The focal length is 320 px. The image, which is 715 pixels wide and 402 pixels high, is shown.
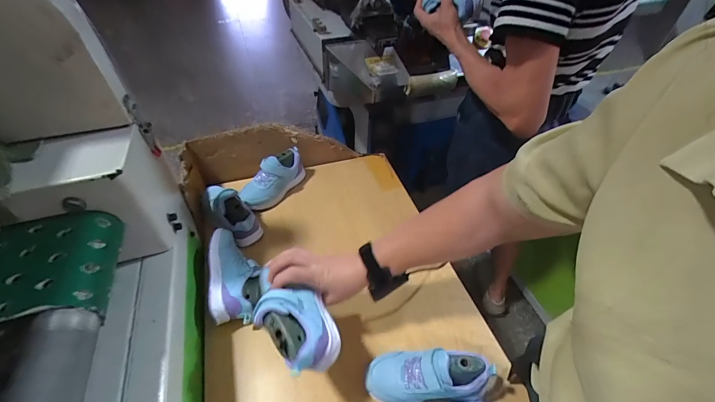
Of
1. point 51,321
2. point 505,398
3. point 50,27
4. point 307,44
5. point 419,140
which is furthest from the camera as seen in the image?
point 419,140

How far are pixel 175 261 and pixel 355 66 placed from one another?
64.6 cm

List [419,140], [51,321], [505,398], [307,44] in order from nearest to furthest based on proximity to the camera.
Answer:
[51,321]
[505,398]
[307,44]
[419,140]

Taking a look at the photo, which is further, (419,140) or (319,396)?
(419,140)

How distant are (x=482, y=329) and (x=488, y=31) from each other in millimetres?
850

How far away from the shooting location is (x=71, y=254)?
374 millimetres

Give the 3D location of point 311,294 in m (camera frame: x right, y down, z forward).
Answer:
(-0.067, 0.134, 0.465)

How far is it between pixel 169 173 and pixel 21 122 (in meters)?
0.201

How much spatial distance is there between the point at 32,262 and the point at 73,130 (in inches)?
7.29

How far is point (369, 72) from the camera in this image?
0.888 metres

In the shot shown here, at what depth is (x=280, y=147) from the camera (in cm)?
81.7

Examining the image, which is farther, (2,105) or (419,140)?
(419,140)

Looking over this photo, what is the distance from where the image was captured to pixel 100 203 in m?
0.421

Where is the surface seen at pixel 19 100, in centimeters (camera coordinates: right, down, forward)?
(-41.2, -12.3, 39.5)

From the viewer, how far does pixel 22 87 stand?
15.27 inches

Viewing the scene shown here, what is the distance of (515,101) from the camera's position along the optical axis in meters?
0.543

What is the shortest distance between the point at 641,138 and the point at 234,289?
21.98 inches

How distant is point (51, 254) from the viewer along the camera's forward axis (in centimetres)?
36.9

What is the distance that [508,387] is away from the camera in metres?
0.505

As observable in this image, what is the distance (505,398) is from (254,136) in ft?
2.353

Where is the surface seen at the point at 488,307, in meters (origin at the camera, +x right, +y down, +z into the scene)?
(0.581, 0.473, 1.440)

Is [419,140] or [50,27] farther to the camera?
[419,140]

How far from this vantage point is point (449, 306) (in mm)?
604
